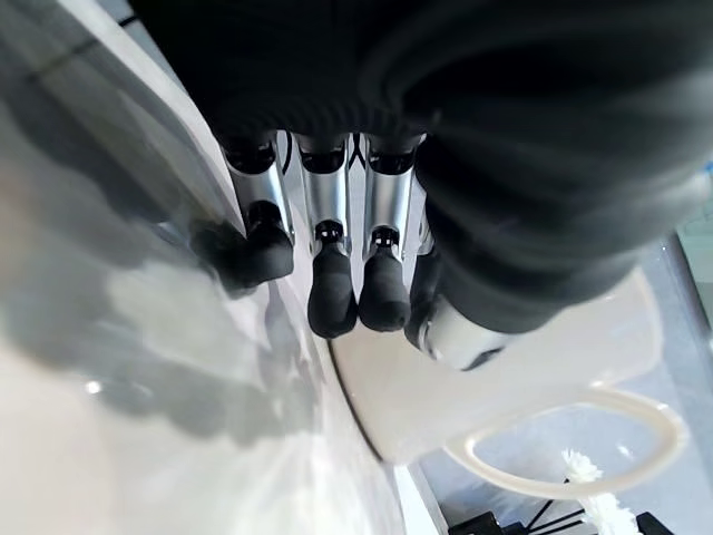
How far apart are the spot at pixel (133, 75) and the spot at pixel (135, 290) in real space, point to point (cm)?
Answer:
Close to 9.2 centimeters.
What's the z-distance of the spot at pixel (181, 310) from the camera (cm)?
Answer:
The depth is 9.6 centimeters.
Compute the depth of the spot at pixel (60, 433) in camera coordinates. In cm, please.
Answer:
Roughly 5.5 centimeters from the viewpoint.
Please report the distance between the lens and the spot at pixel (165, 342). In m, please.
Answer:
The depth is 0.085 meters.
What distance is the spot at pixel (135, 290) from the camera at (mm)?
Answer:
Maybe 84 millimeters.
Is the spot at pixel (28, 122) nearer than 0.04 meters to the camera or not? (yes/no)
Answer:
No
